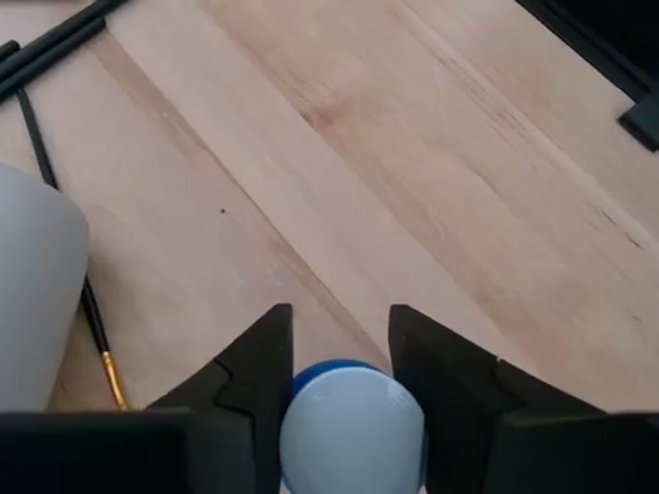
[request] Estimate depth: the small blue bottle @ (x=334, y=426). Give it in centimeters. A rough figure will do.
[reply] 7 cm
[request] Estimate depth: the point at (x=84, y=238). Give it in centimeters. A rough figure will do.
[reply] 15 cm
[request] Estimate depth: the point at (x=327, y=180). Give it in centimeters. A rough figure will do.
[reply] 21 cm
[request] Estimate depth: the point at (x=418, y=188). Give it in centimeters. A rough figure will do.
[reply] 21 cm
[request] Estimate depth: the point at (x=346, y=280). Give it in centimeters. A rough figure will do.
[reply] 19 cm
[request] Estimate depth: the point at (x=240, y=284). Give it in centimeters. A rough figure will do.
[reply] 18 cm
